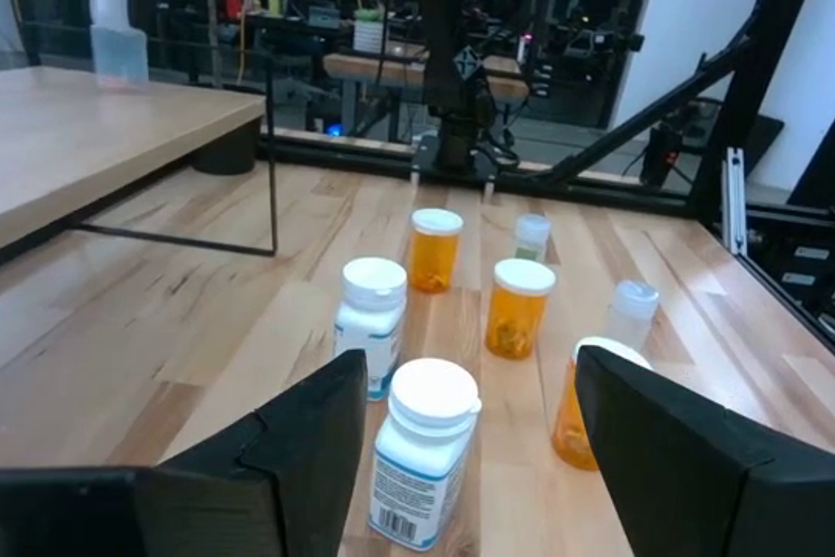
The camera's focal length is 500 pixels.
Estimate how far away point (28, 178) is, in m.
0.211
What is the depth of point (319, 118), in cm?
316.7
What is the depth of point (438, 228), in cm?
42.8
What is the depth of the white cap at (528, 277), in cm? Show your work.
Actual size ≈ 4.2 cm
Edges: (495, 272), (553, 282)
Apparent size = √((553 - 495)² + (282 - 272)²) = 59 px
Depth = focal length × actual size / apparent size = 500 × 4.2 / 59 = 35.6 cm
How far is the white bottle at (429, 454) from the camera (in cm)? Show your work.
Actual size ≈ 4.0 cm
Edges: (375, 441), (462, 463)
Apparent size = √((462 - 375)² + (463 - 441)²) = 90 px
Depth = focal length × actual size / apparent size = 500 × 4.0 / 90 = 22.2 cm
